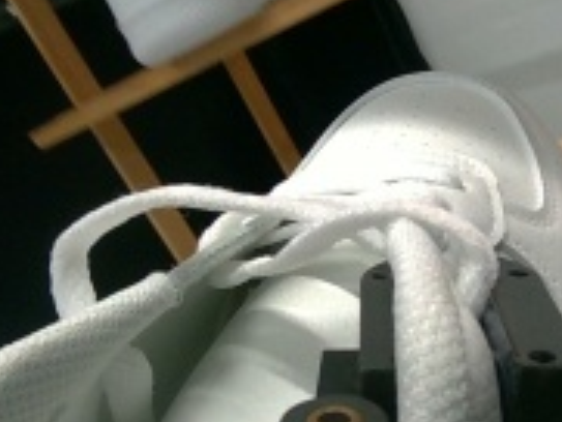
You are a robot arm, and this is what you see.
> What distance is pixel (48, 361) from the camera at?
Close to 3.7 in.
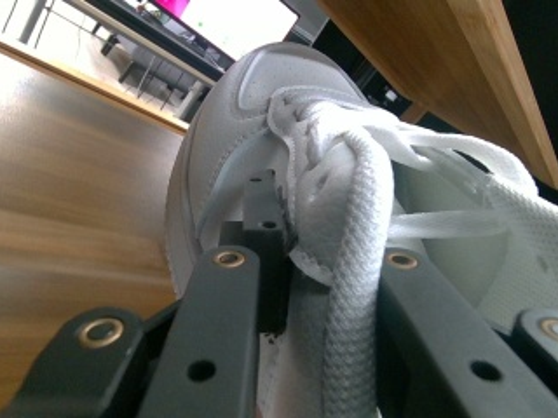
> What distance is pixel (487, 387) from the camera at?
Close to 2.0 in.
